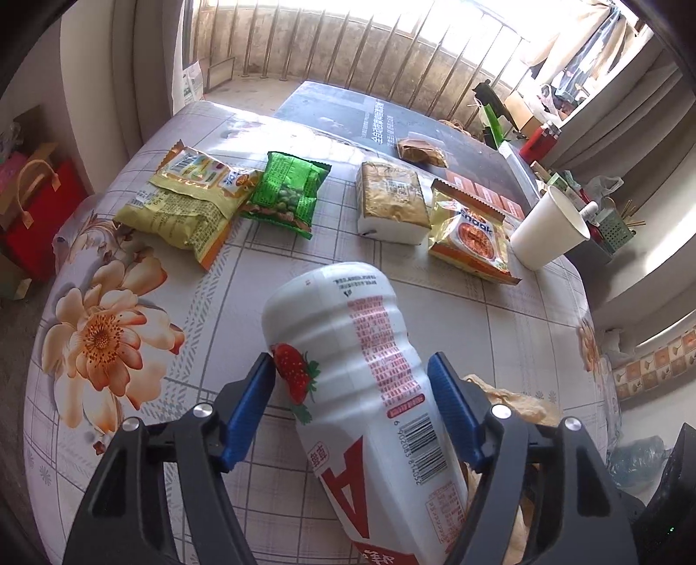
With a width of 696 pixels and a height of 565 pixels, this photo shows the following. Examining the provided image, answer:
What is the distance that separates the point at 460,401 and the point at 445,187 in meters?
0.224

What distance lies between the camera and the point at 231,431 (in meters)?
0.068

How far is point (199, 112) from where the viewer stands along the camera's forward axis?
0.817 feet

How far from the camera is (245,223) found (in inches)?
7.14

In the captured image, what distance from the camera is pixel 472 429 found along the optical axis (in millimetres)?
69

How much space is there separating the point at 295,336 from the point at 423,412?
5.6 centimetres

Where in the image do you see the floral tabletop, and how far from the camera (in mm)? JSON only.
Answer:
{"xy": [244, 277], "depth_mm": 162}

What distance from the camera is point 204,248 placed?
15.1cm

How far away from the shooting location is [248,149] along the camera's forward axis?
224 millimetres

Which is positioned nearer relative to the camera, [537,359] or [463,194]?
[537,359]

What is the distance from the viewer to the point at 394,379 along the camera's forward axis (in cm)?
9.1

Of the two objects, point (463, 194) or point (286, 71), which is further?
point (286, 71)

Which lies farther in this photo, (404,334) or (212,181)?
(212,181)

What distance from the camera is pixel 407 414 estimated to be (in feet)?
0.286

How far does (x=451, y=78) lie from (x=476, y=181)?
151.4 cm

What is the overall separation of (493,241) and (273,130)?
0.270 m

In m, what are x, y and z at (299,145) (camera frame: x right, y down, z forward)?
(-0.052, -0.158, 0.254)

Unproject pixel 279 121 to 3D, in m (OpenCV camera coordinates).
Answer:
(-0.089, -0.223, 0.288)
